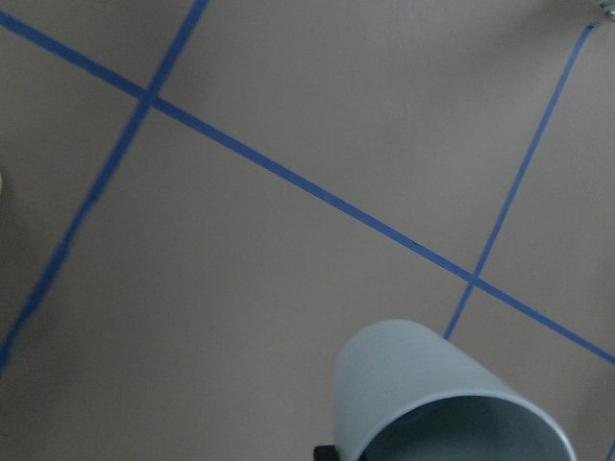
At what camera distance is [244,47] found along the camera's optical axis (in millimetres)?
392

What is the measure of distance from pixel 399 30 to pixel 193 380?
39.3 cm

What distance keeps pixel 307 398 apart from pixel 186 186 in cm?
24.3

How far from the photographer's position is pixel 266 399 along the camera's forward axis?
0.439m

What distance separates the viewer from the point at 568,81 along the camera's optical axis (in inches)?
21.30

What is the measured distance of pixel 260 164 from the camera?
16.13 inches

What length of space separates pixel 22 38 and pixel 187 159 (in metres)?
0.147

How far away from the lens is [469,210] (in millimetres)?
507

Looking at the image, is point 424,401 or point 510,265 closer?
point 424,401

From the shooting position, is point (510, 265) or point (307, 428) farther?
point (510, 265)

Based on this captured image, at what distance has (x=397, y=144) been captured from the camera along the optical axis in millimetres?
461

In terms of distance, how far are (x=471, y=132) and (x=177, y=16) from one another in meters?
0.322

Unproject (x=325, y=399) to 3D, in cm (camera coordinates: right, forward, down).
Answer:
(1.8, 46.4, 17.2)

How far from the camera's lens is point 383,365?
0.179m

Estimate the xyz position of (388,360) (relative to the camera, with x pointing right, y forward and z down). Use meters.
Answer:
(0.033, 0.181, 0.052)

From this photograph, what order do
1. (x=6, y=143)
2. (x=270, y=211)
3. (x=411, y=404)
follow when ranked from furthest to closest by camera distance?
(x=270, y=211)
(x=6, y=143)
(x=411, y=404)

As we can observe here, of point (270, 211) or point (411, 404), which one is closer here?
point (411, 404)

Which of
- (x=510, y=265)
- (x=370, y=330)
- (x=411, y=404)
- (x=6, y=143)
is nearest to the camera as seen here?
(x=411, y=404)

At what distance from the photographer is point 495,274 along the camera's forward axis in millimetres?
532

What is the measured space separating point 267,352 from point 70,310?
178 millimetres

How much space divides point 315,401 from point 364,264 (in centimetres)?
15.0

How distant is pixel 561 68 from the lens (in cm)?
53.5

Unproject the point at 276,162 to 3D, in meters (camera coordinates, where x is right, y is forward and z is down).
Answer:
(-0.029, 0.415, -0.065)
